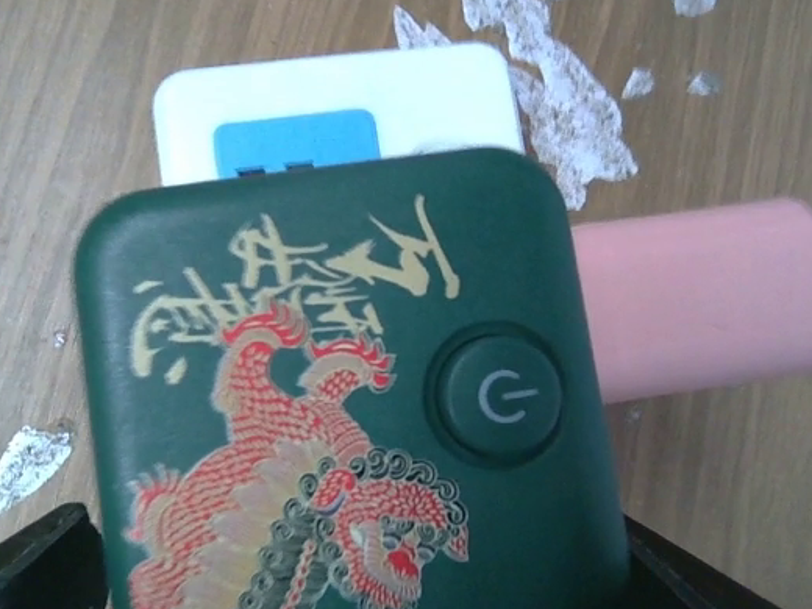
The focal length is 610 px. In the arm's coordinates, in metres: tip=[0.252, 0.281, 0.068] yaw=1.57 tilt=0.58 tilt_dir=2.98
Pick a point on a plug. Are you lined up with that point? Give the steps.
Plug: pixel (350, 434)
Going straight down, the gripper lands at: (331, 535)
Error right in the picture ≈ -0.002 m
Error up in the picture ≈ 0.018 m
Picture right, in the arm's axes = (cos(yaw), sin(yaw)) = (cos(1.57), sin(1.57)) = (0.001, 1.000)
Picture up, in the arm's axes = (-sin(yaw), cos(yaw)) = (-1.000, 0.001)
Move = error right * picture right + error up * picture up = -0.002 * (0.001, 1.000) + 0.018 * (-1.000, 0.001) = (-0.018, -0.002) m
New position = tip + move = (0.252, 0.281) + (-0.018, -0.002) = (0.234, 0.279) m
Distance to move = sqrt((-0.018)^2 + (-0.002)^2) = 0.018 m
Lined up (within 0.02 m)? 0.018 < 0.02, so yes
